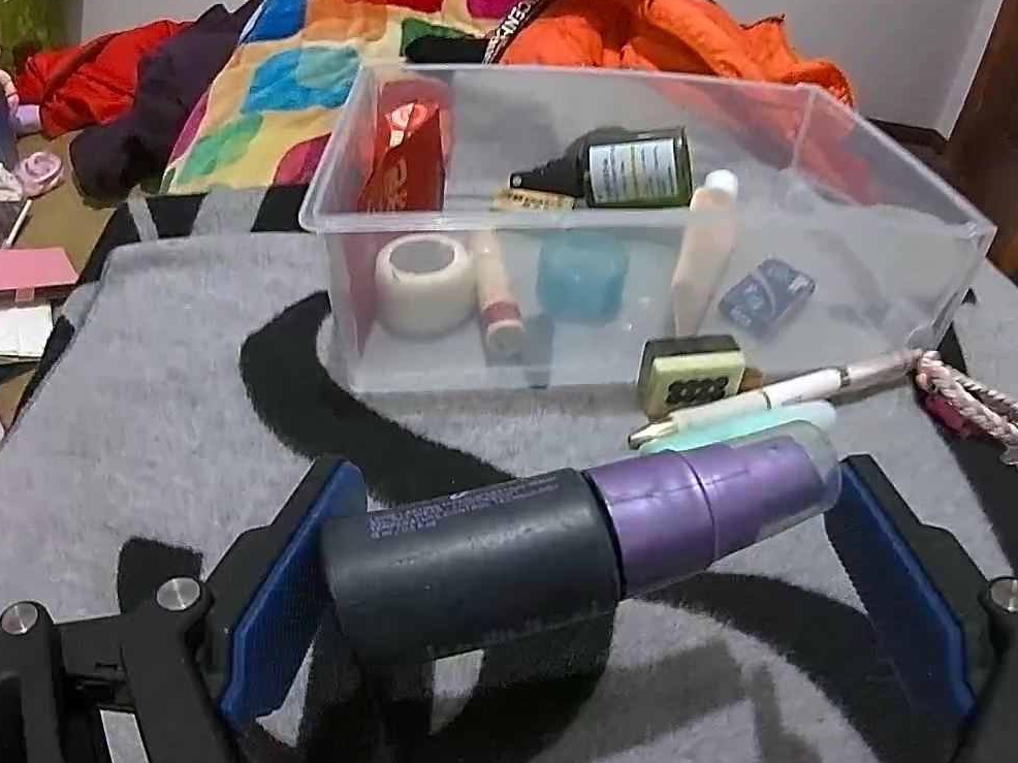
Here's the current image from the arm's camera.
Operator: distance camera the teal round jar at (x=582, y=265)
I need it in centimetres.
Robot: 19.9
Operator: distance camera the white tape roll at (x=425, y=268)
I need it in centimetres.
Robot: 18.8
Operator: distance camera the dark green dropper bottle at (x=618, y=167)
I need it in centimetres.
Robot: 30.7
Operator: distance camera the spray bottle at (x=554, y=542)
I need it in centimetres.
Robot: 8.8
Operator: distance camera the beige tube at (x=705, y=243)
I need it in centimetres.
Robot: 20.2
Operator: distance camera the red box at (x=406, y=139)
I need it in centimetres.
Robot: 26.4
